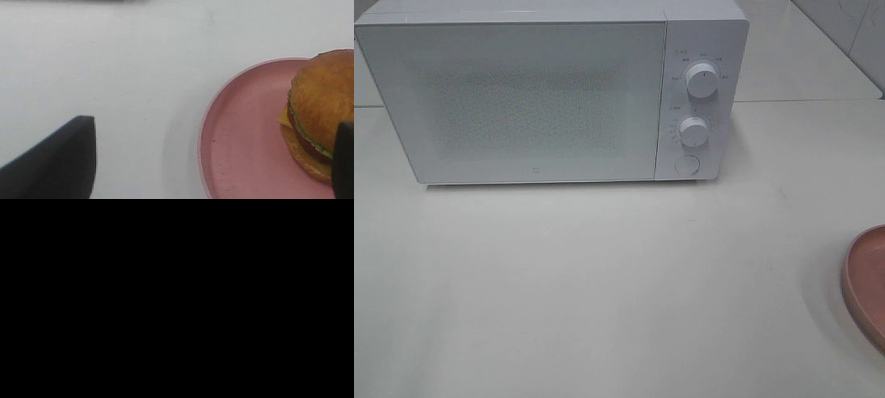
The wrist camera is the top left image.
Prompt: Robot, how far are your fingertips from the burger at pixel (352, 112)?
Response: About 21.4 centimeters.

